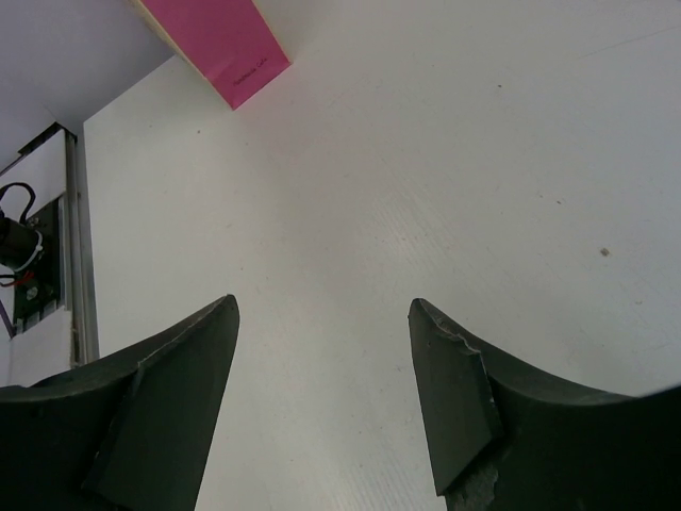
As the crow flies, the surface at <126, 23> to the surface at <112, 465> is 34.0 inches.
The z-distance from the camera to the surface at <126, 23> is 28.4 inches.
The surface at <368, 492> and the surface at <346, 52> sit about 20.2 inches from each other.
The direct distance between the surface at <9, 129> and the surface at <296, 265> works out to 28.1 inches.
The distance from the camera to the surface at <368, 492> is 12.0 inches.
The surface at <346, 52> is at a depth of 21.8 inches.
